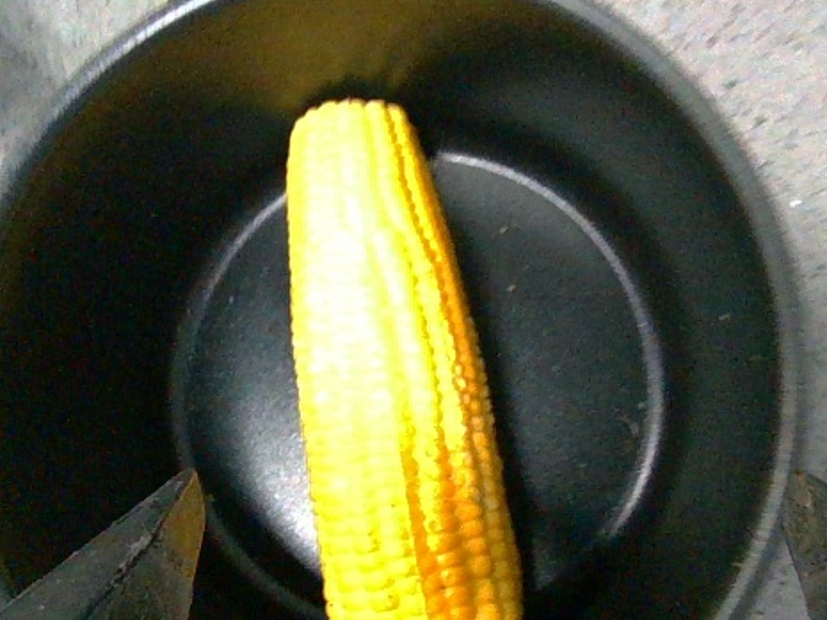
In the photo, the pot at column 118, row 357 is found to the left of the gripper.
Lining my fingers up with the corn at column 422, row 574 takes a sideways move of 0.8 cm to the left.
Only counting the approach direction, the corn at column 422, row 574 is forward of the fingertip plane by 3.9 cm.
Pointing the TCP at the corn at column 422, row 574 means moving it in the image down.
